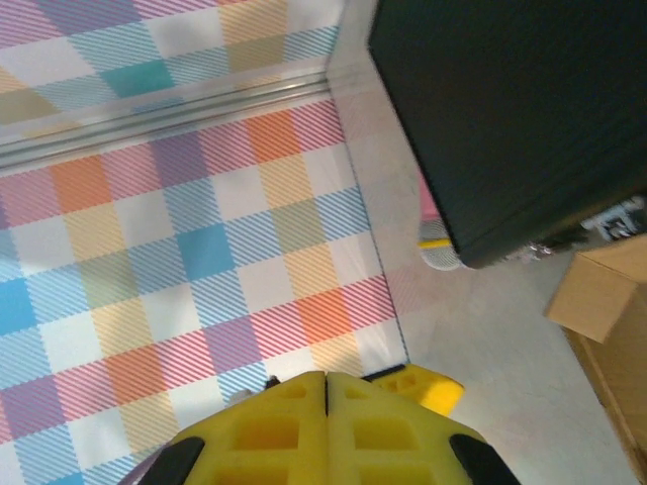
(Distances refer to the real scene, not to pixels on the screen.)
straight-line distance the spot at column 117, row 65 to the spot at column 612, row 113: 0.572 m
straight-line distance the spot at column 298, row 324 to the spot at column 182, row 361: 0.216 m
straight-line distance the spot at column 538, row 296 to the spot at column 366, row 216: 0.470 m
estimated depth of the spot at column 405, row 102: 0.283 m
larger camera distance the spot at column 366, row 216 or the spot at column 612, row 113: the spot at column 366, row 216
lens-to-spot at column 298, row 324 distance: 0.734 m
